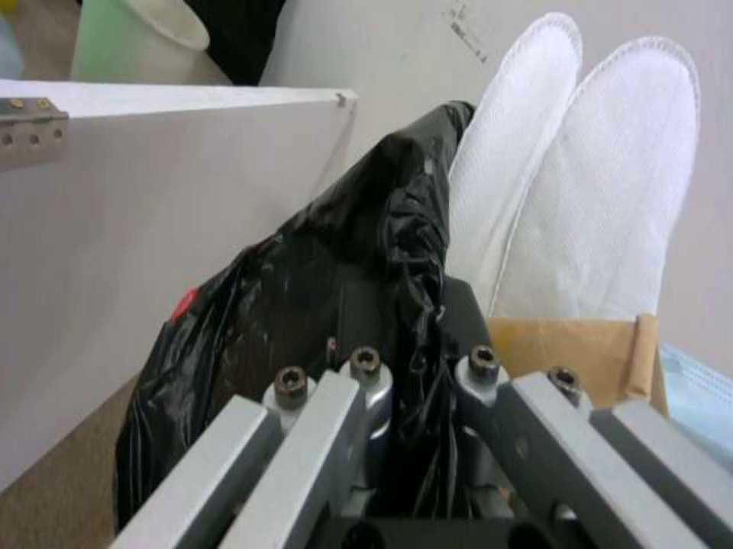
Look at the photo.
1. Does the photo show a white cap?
No
2. What distance separates the black bag near 321,260 from the camera? Use cm.
About 11.7 cm from the camera.
3. Who's farther from the camera here, the surface at 210,235 or the surface at 444,206?
The surface at 210,235 lies farther out.
4. Checking: how far is the surface at 707,295 from the surface at 22,123? Use cm.
Roughly 128.9 cm.
